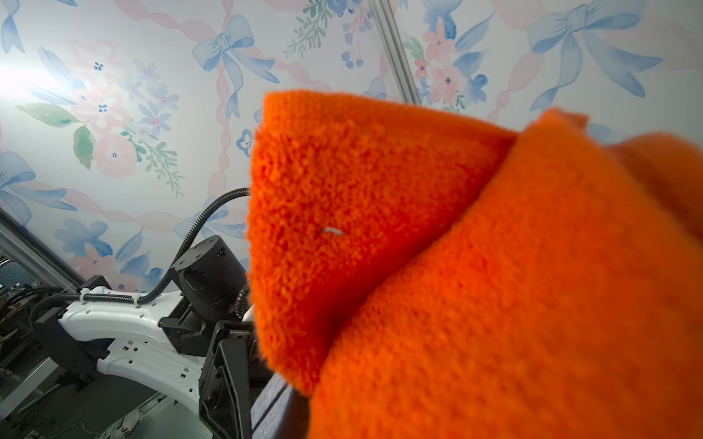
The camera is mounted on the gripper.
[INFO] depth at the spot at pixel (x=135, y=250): 608 millimetres.
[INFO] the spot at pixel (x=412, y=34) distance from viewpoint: 675 millimetres.
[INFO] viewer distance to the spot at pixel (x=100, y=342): 361 millimetres.
